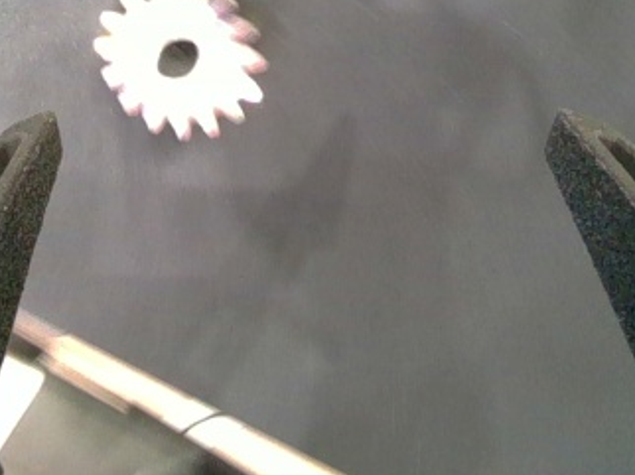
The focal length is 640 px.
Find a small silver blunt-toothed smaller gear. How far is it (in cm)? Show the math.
Pixel: (186, 18)
Opposite edges: (119, 98), (239, 18)
Size in the image = sqrt((239 - 119)^2 + (98 - 18)^2) = 144 px
Actual size: about 4.7 cm
Distance = focal length * actual size / size in the image = 640 * 4.7 / 144 = 20.9 cm
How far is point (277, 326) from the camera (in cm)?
28.8
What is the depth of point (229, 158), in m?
0.248
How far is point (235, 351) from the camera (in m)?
0.297
